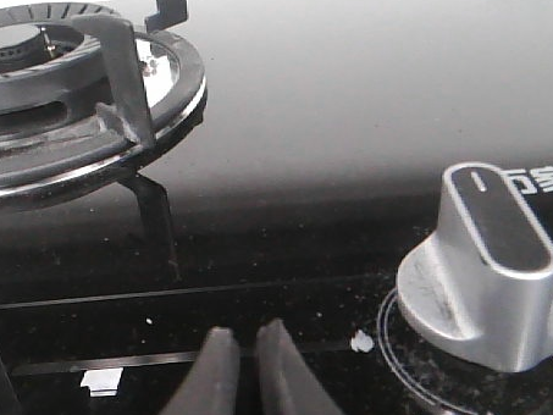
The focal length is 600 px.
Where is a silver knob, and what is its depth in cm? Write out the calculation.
Position in the image: (492, 274)
Opposite edges: (459, 356), (529, 210)
Size in the image = √((529 - 459)² + (356 - 210)²) = 162 px
Physical size ≈ 3.9 cm
Depth = focal length · physical size / size in the image = 600 · 3.9 / 162 = 14.4 cm
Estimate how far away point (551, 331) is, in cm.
14.2
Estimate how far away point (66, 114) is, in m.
0.279
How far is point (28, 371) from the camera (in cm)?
16.9
